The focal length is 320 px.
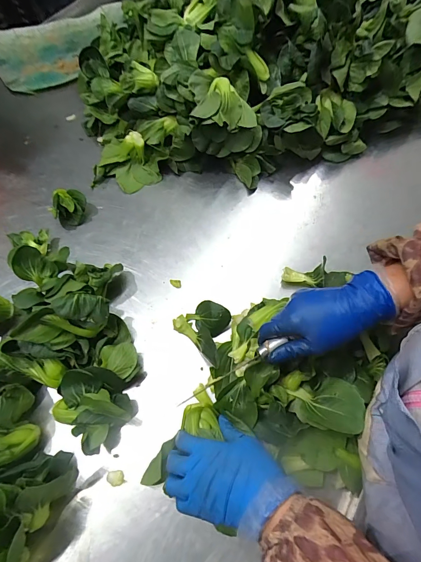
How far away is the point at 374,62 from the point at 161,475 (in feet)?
2.278

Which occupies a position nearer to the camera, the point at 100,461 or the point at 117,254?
the point at 100,461

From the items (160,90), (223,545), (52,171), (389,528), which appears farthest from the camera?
(52,171)

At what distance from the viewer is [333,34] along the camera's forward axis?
1.720 feet

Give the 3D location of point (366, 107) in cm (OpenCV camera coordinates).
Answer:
(28.3, -31.3, 59.0)

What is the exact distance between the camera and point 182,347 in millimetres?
449

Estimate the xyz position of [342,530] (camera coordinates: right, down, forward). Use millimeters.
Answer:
(112, 212, 260)

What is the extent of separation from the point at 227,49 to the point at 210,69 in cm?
3.9

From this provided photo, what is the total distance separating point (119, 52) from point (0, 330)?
1.741ft

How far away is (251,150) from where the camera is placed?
0.562 m

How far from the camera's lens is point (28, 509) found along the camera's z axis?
1.052 ft

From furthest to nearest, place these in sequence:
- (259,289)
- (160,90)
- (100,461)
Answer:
(160,90) > (259,289) > (100,461)

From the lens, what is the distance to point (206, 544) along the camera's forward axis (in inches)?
13.41

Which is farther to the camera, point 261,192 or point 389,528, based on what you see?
point 261,192

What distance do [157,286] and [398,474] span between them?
14.56 inches

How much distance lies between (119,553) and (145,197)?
51.1 centimetres

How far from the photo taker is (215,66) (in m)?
0.524

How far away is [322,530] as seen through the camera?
0.816 feet

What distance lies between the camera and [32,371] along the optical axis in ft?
1.318

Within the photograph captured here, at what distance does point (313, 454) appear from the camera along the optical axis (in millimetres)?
367

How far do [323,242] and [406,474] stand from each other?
0.373m

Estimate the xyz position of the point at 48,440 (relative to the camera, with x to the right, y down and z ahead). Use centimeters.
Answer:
(-20.9, 20.5, 39.7)

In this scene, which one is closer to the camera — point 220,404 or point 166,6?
point 220,404
